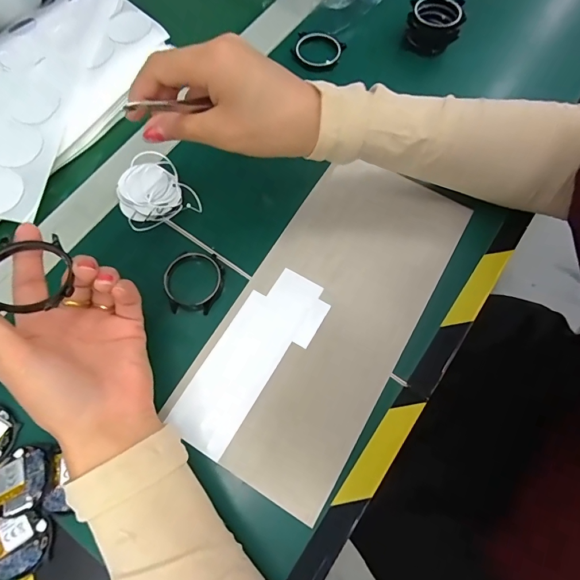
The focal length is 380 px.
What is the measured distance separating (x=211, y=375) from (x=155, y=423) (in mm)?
63

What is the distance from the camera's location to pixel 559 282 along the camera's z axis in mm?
527

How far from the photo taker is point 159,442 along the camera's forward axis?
222 millimetres

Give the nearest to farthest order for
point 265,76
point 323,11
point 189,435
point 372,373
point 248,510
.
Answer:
point 265,76 < point 248,510 < point 189,435 < point 372,373 < point 323,11

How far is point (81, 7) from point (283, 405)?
17.69 inches

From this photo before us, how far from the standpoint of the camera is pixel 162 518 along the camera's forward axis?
0.198 meters

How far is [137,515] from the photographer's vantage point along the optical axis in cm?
19.5

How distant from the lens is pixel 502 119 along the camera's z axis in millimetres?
258

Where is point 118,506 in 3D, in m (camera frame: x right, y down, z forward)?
(-0.089, 0.112, 0.196)

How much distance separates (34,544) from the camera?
0.240m

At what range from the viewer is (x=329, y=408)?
349mm

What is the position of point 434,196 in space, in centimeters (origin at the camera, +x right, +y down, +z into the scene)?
(12.6, -8.1, 33.0)

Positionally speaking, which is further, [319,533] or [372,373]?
[372,373]

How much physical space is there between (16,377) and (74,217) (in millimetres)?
176

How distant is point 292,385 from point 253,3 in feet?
1.512

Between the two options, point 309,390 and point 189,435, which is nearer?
point 189,435

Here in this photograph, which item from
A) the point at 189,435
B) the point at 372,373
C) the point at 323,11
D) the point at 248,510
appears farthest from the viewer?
the point at 323,11

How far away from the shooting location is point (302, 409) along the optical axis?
13.65 inches

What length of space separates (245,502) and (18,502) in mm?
144

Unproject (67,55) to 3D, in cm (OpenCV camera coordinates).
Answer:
(-21.2, -22.3, 36.1)

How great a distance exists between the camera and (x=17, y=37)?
0.374 metres

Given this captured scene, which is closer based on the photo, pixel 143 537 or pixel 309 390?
pixel 143 537

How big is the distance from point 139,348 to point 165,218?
0.118m
